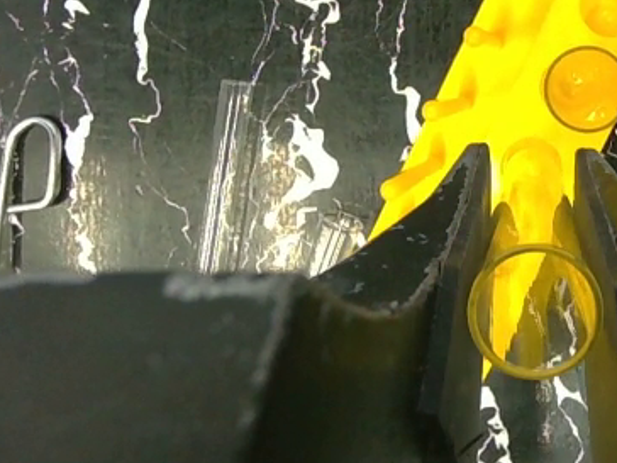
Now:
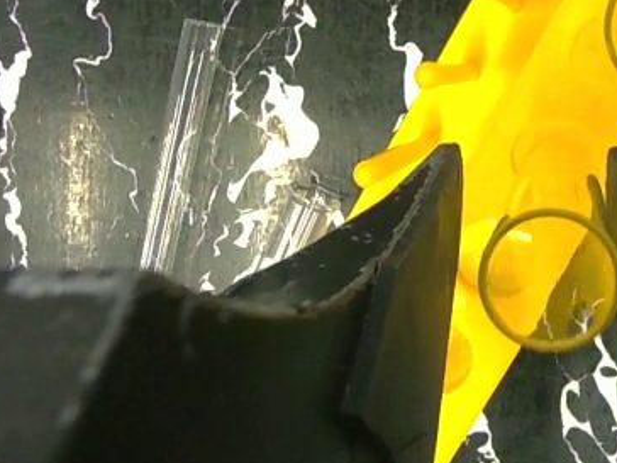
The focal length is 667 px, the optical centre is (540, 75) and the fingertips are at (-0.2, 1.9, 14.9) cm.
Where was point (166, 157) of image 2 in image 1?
[212, 196]
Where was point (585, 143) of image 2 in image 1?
[558, 158]
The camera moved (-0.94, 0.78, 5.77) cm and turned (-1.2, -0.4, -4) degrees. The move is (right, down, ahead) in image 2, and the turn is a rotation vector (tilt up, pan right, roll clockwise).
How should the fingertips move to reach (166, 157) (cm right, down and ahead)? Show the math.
Match in image 1: (212, 196)
Lens distortion: small
With the camera's turn undone = (212, 196) rotated by (1.2, 0.4, 4) degrees = (212, 158)
Disparity in x = 212 - 166 = 46 px
Pixels from centre = 212 - 540 = -328 px
Depth = (focal length * move right - pixels from centre * move ahead) / disparity = (667 * (-0.94) - (-328) * 5.77) / 46 = (-626.98 - (-1892.56)) / 46 = 1265.58 / 46 = 27.5 cm
Right of the camera ~ -15.7 cm
Down from the camera ~ 3.4 cm
Offset = (right, down, depth) - fingertips = (-15.7, 3.4, 27.5) - (-0.2, 1.9, 14.9) = (-15.5, 1.5, 12.6) cm
Between the fingers? no
